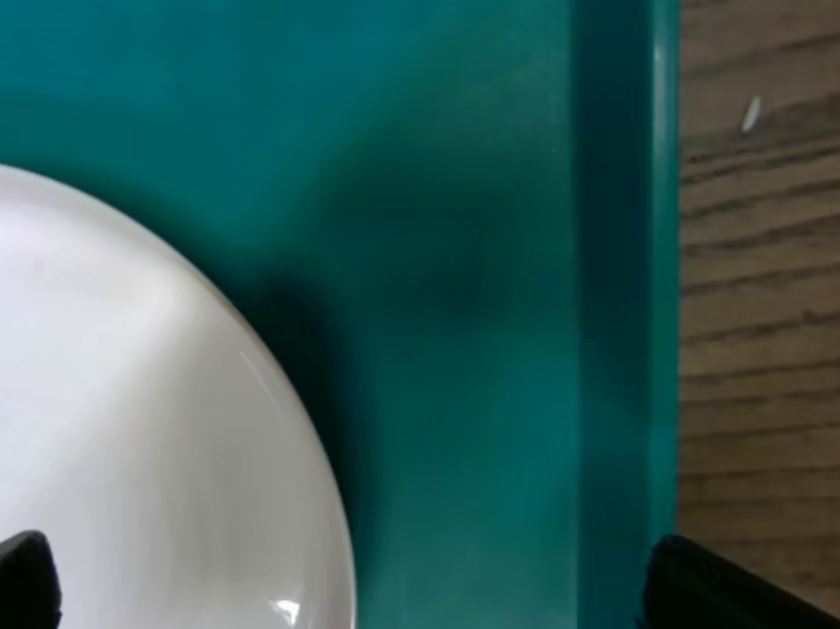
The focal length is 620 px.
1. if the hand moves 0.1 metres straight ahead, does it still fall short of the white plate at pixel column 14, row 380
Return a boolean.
False
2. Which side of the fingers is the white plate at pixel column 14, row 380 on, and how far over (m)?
left: 0.087
